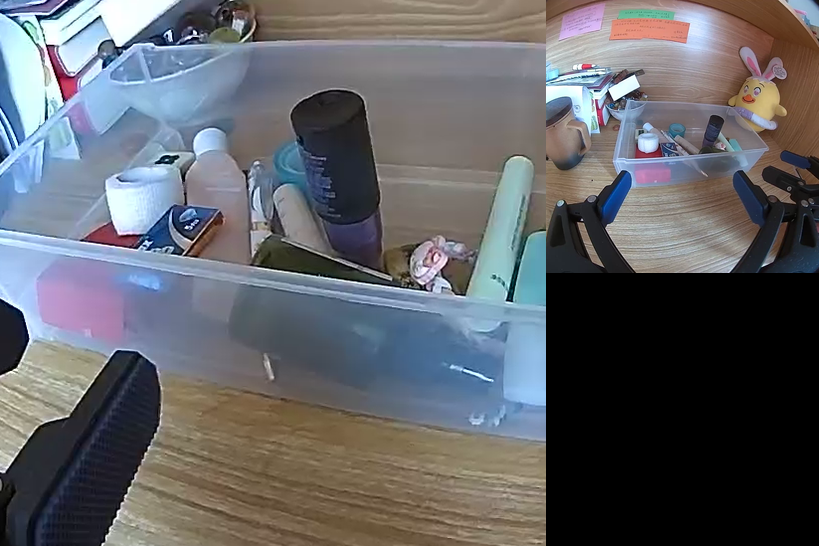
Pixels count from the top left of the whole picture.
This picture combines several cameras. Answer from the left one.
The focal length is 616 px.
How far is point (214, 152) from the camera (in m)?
0.329
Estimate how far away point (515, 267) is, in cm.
24.0
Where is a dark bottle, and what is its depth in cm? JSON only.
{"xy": [342, 165], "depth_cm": 21.1}
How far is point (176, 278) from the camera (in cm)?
18.6
